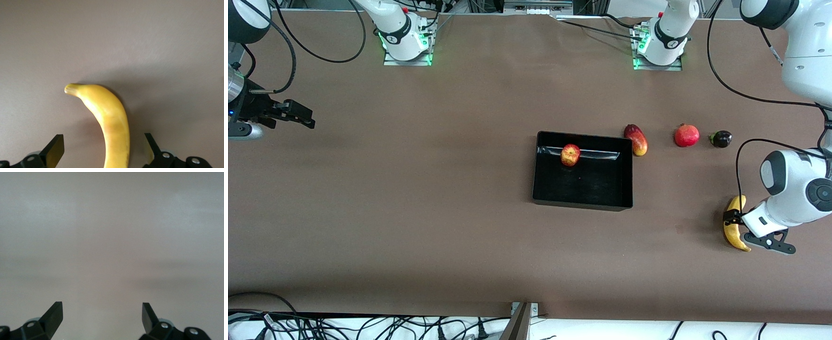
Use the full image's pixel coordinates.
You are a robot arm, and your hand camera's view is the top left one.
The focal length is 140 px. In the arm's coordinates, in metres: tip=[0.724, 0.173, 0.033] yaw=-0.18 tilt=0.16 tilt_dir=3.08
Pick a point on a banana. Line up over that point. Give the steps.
Banana: pixel (108, 122)
Going straight down, the gripper lands at: (106, 132)
Error right in the image ≈ 0.003 m
Error up in the image ≈ 0.013 m
Image right, in the arm's axes = (cos(yaw), sin(yaw)) = (cos(-0.18), sin(-0.18)) = (0.984, -0.179)
Image up, in the arm's axes = (-sin(yaw), cos(yaw)) = (0.179, 0.984)
Move = error right · image right + error up · image up = 0.003 · (0.984, -0.179) + 0.013 · (0.179, 0.984) = (0.005, 0.012) m
New position = tip + move = (0.724, 0.173) + (0.005, 0.012) = (0.729, 0.185) m
Distance to move = √(0.005² + 0.012²) = 0.013 m
Lined up before moving (within 0.02 m)? 0.013 < 0.02, so yes
